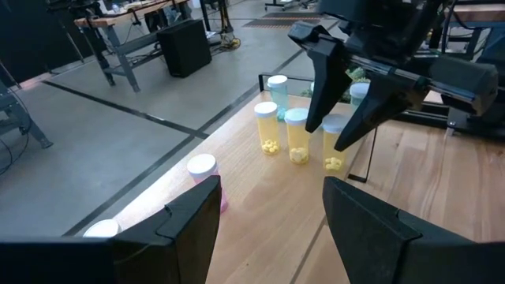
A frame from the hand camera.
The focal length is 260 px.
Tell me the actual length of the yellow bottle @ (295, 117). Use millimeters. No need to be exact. 65 millimetres
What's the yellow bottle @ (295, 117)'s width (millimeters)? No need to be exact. 22 millimetres
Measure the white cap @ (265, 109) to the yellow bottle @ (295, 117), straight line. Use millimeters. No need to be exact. 38 millimetres
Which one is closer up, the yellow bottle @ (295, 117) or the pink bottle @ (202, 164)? the pink bottle
